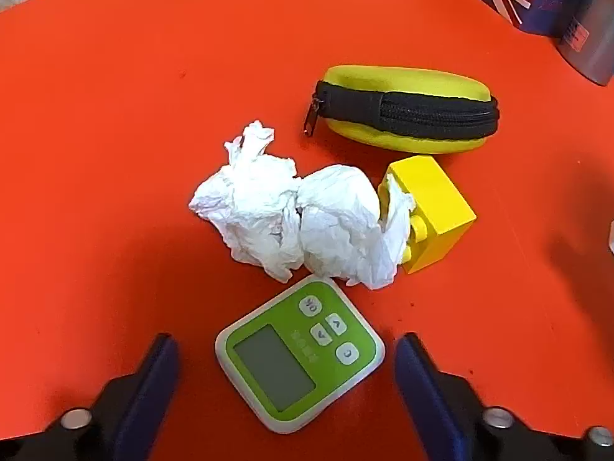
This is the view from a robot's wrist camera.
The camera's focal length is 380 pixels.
**Which way should the camera pan to bring the yellow block located at (440, 216) to the centre of the view, right or left?**
right

**If the green timer is handed over to where the yellow block located at (440, 216) sits, which way does it travel in the image, right or left?**
right

